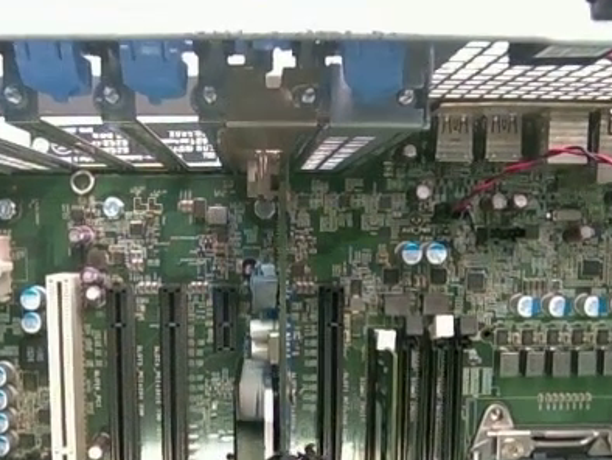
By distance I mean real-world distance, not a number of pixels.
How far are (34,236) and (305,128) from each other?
0.144 m

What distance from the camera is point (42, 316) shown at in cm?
22.5

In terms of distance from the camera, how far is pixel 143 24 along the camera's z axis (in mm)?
88

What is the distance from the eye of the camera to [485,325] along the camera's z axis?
0.244 m

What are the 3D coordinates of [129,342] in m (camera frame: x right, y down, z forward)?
(-0.068, 0.043, 0.230)

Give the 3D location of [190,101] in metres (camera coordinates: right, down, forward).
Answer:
(-0.024, -0.026, 0.129)

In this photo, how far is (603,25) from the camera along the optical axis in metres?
0.094

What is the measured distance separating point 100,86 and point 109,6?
0.039m

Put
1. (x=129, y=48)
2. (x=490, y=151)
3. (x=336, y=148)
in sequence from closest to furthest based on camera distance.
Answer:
(x=129, y=48) → (x=336, y=148) → (x=490, y=151)

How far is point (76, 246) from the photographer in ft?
0.753

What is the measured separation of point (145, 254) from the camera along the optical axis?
233 mm

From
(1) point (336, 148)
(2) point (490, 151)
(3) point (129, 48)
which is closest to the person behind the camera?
(3) point (129, 48)

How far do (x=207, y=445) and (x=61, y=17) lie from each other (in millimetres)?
187

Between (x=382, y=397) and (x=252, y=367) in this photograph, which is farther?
(x=382, y=397)

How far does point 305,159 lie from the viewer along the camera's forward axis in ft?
0.641

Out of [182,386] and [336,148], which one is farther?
[182,386]

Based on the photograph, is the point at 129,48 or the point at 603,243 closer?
the point at 129,48

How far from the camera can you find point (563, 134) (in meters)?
0.219

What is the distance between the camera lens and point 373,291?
24.1cm

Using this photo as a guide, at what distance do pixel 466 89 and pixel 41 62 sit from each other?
4.97 inches

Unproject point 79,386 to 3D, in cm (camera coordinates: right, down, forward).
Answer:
(-8.7, 6.0, 22.5)

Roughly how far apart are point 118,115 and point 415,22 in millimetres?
66
